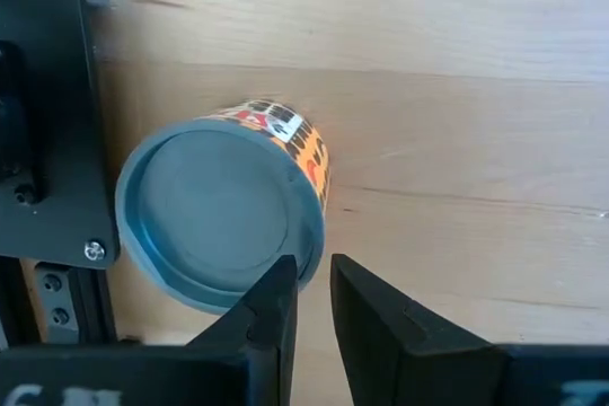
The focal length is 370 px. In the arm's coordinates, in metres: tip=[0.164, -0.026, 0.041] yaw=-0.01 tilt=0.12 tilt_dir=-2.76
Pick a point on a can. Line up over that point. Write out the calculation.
Can: at (221, 214)
Spot straight below the gripper: (308, 270)
Offset right in the picture ≈ -0.028 m
Offset up in the picture ≈ 0.013 m
Picture right, in the arm's axes = (cos(yaw), sin(yaw)) = (cos(-0.01), sin(-0.01)) = (1.000, -0.010)
Picture up, in the arm's axes = (-sin(yaw), cos(yaw)) = (0.010, 1.000)
Move = offset right × picture right + offset up × picture up = -0.028 × (1.000, -0.010) + 0.013 × (0.010, 1.000) = (-0.028, 0.013) m
New position = tip + move = (0.164, -0.026) + (-0.028, 0.013) = (0.136, -0.013) m
Length of the move = √((-0.028)² + 0.013²) = 0.031 m
Lined up before moving (within 0.02 m)? 0.031 ≥ 0.02, so no
